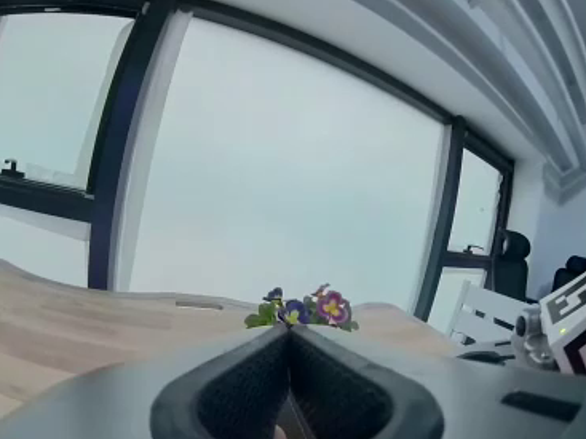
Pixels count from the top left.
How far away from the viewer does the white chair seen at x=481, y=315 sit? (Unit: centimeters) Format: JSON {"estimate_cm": 84.8}
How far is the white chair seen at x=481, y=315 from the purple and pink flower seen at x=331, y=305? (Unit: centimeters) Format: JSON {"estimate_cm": 96.3}
